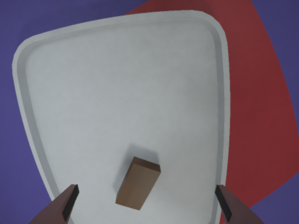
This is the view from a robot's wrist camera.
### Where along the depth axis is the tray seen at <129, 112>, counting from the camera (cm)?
19.5 centimeters, roughly.

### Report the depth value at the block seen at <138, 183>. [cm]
Around 20.0 centimeters.

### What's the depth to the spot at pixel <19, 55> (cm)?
Estimated at 15.6 centimeters.

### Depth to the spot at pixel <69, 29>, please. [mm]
Somewhere near 153 millimeters.

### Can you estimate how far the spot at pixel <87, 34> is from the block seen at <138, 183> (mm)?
I get 167 millimeters.

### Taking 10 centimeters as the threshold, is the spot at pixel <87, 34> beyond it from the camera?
yes

